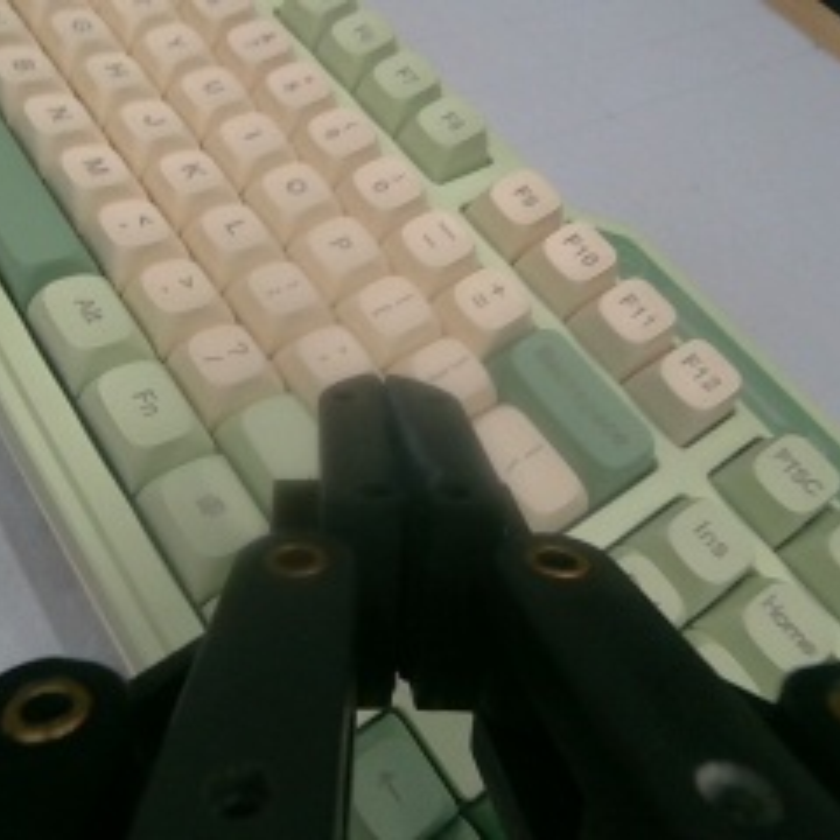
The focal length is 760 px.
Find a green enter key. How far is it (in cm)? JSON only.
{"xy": [568, 411], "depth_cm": 15.1}
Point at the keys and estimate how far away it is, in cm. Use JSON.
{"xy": [316, 264], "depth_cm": 16.5}
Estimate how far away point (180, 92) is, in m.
0.186
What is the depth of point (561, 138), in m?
0.263
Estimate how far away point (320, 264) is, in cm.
16.4
